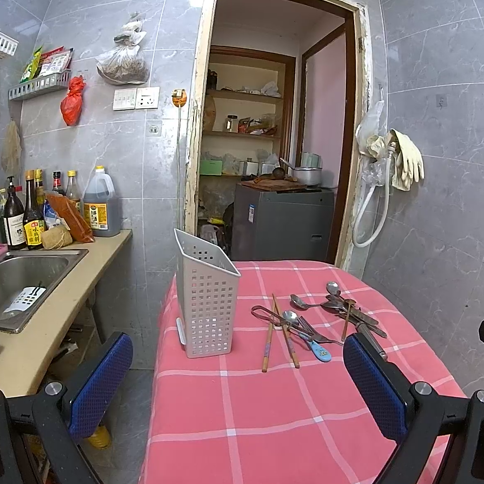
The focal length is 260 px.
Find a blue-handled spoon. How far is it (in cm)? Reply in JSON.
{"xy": [319, 351], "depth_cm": 36.8}
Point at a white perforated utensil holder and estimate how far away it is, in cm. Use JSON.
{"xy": [206, 304], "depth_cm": 32.8}
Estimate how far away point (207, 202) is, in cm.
221.8
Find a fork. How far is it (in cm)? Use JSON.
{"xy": [311, 331], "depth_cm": 42.6}
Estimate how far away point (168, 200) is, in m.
0.90
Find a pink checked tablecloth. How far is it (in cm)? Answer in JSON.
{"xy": [263, 428], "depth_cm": 23.9}
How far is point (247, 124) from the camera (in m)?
2.03
